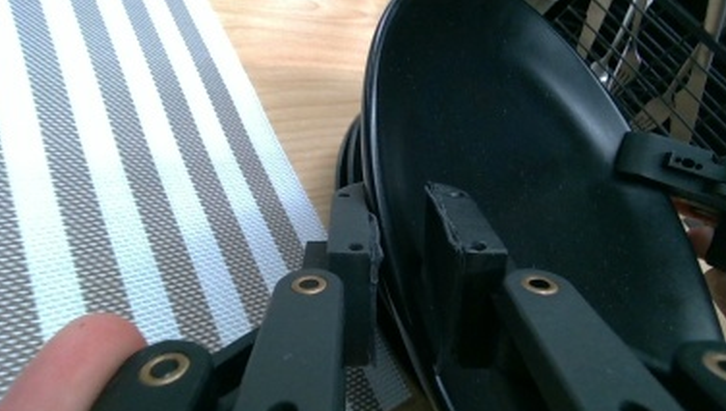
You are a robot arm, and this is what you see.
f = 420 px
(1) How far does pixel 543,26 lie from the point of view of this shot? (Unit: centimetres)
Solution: The depth is 22.7 cm.
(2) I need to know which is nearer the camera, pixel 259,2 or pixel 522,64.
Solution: Pixel 522,64 is closer to the camera.
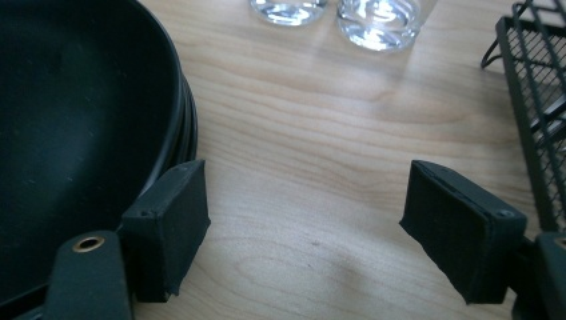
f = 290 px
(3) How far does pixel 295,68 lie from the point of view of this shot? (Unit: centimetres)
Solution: The depth is 19.4 cm.
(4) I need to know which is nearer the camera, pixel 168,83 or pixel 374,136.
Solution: Pixel 168,83 is closer to the camera.
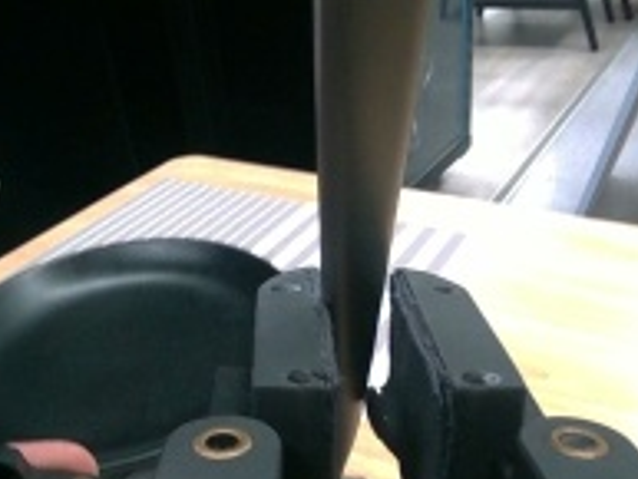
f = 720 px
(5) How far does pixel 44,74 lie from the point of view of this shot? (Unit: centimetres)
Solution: The depth is 133.5 cm.
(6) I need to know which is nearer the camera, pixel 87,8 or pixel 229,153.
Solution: Pixel 87,8 is closer to the camera.
